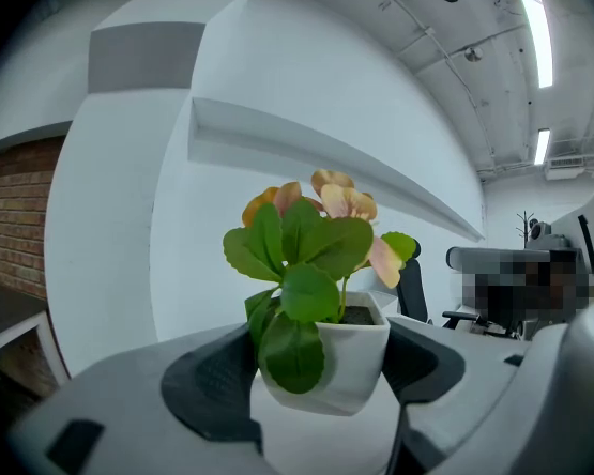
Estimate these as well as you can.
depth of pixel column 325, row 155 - 72.5 cm
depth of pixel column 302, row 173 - 69.6 cm
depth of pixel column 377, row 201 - 89.5 cm
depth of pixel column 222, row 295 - 55.3 cm
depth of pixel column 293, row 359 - 7.3 cm
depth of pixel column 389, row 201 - 94.7 cm
